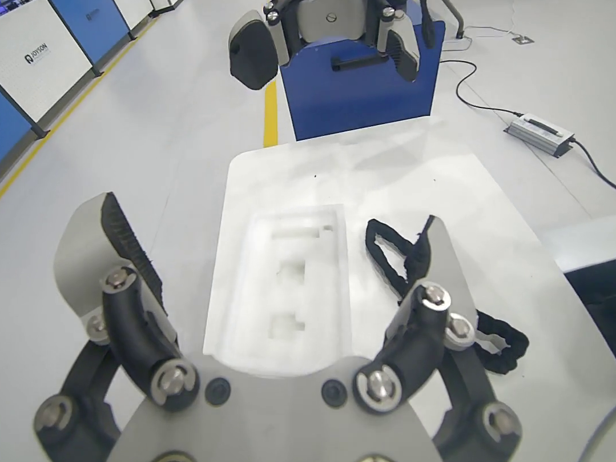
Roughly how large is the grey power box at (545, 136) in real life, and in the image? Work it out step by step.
Actual size ≈ 28.7 cm
Edges: (513, 121), (571, 148)
Size in the image = √((571 − 513)² + (148 − 121)²) = 64 px
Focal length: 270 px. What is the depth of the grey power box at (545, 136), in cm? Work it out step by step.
Distance = focal length × actual size / size in the image = 270 × 28.7 / 64 = 121.1 cm
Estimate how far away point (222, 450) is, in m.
0.048
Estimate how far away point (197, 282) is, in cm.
125.5
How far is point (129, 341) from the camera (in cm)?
6.6
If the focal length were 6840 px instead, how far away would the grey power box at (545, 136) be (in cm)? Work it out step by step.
Distance = focal length × actual size / size in the image = 6840 × 28.7 / 64 = 3067.3 cm
